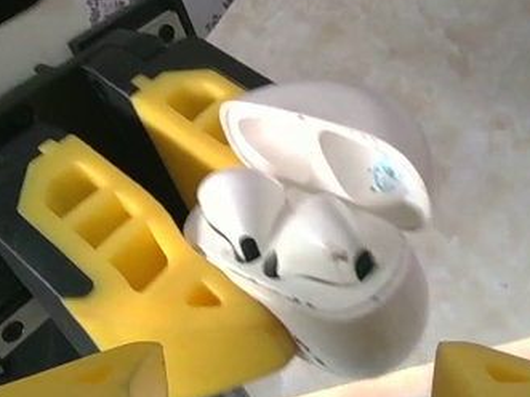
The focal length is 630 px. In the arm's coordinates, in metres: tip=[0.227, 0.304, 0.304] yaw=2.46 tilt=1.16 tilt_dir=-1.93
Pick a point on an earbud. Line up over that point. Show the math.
Earbud: at (240, 200)
Going straight down, the gripper lands at: (357, 391)
Error right in the picture ≈ -0.008 m
Error up in the picture ≈ 0.029 m
Picture right, in the arm's axes = (cos(yaw), sin(yaw)) = (cos(2.46), sin(2.46)) = (-0.777, 0.630)
Picture up, in the arm's axes = (-sin(yaw), cos(yaw)) = (-0.630, -0.777)
Move = error right * picture right + error up * picture up = -0.008 * (-0.777, 0.630) + 0.029 * (-0.630, -0.777) = (-0.012, -0.028) m
New position = tip + move = (0.227, 0.304) + (-0.012, -0.028) = (0.215, 0.276) m
Length of the move = sqrt((-0.012)^2 + (-0.028)^2) = 0.030 m
Lined up already (within 0.02 m)? 0.030 >= 0.02, so no
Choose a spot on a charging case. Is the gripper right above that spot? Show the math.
Charging case: at (337, 140)
Going straight down, the gripper lands at: (357, 391)
Error right in the picture ≈ 0.011 m, ignoring height (the point only appears left of the landing spot because of the viewpoint)
Error up in the picture ≈ 0.035 m
Picture right, in the arm's axes = (cos(yaw), sin(yaw)) = (cos(2.46), sin(2.46)) = (-0.777, 0.630)
Picture up, in the arm's axes = (-sin(yaw), cos(yaw)) = (-0.630, -0.777)
Move = error right * picture right + error up * picture up = 0.011 * (-0.777, 0.630) + 0.035 * (-0.630, -0.777) = (-0.031, -0.020) m
New position = tip + move = (0.227, 0.304) + (-0.031, -0.020) = (0.196, 0.284) m
Length of the move = sqrt((-0.031)^2 + (-0.020)^2) = 0.037 m
Lined up (within 0.02 m)? 0.037 >= 0.02, so no
